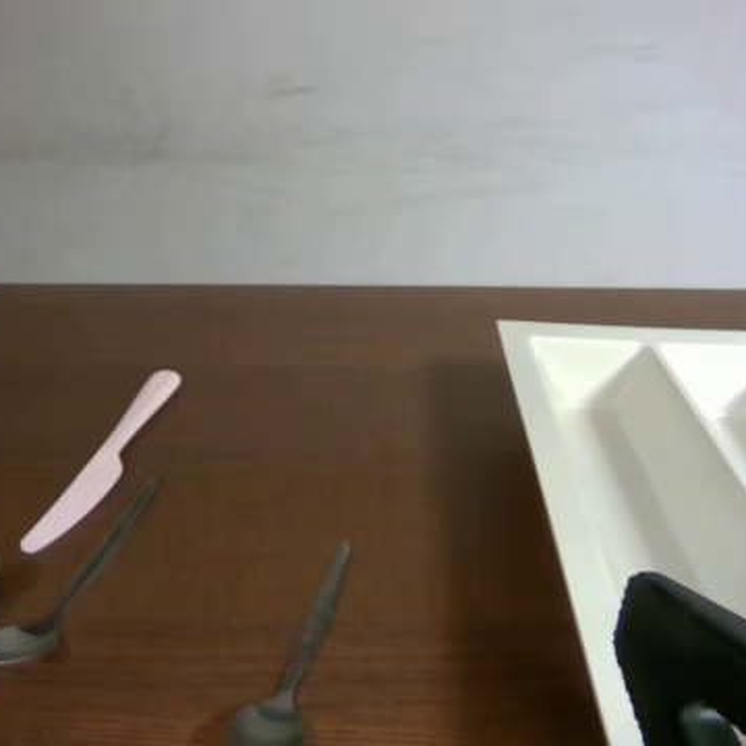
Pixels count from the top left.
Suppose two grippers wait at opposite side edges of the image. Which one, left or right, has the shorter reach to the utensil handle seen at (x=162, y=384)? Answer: left
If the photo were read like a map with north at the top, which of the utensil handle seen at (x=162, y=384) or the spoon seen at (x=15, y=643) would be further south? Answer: the spoon
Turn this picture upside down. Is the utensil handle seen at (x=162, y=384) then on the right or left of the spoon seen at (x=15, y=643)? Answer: left
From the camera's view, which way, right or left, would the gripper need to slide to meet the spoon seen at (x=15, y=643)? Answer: left
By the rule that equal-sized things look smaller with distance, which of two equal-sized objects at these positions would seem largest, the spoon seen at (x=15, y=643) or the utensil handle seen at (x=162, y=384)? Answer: the spoon
